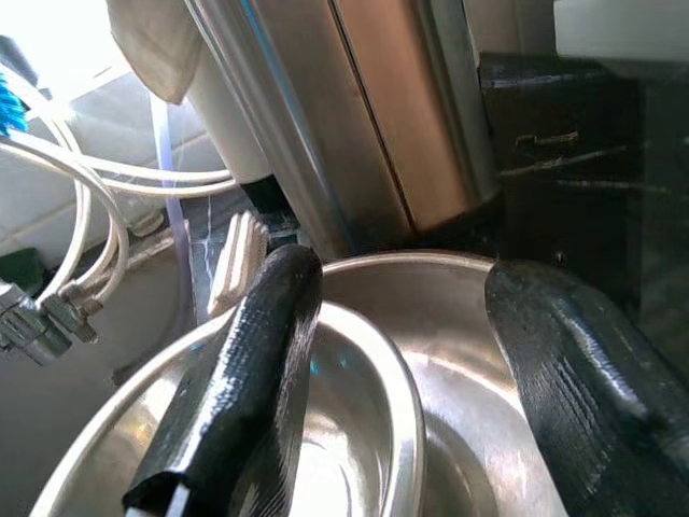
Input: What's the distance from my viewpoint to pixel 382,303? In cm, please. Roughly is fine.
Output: 18
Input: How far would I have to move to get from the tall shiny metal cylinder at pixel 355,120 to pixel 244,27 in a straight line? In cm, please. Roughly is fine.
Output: 6
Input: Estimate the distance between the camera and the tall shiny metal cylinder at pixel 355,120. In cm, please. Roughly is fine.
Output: 20
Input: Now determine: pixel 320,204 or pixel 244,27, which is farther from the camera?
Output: pixel 320,204
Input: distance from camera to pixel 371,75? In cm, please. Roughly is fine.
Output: 19
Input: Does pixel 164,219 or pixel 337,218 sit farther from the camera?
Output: pixel 164,219
